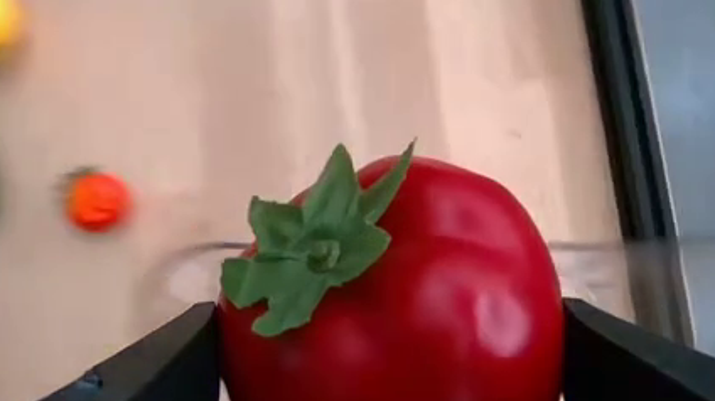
Question: Estimate depth: the red tomato at column 393, row 336.
(1) 3 in
(2) 2 in
(3) 1 in
Answer: (1)

